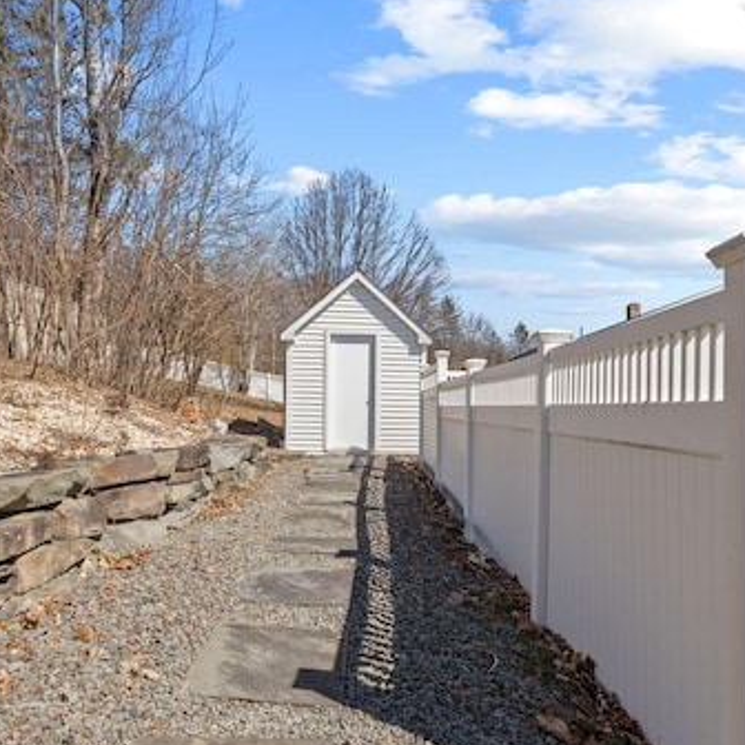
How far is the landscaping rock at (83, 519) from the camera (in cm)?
433.6
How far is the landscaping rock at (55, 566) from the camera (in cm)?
388.3
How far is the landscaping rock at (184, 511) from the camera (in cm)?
607.8
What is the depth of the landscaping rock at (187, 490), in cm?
622.7
